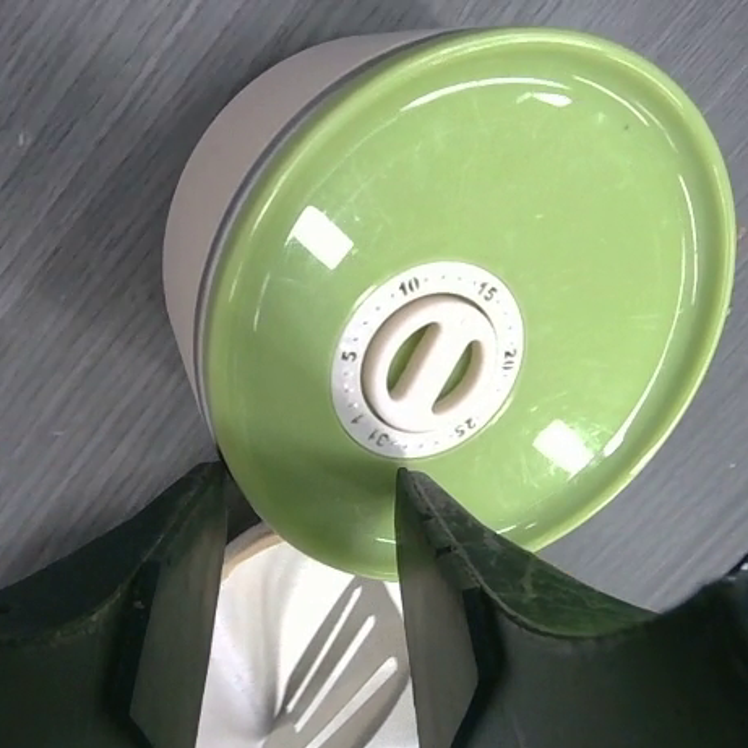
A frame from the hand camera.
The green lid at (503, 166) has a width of 11.0 cm.
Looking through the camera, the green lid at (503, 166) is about 12.5 cm away.
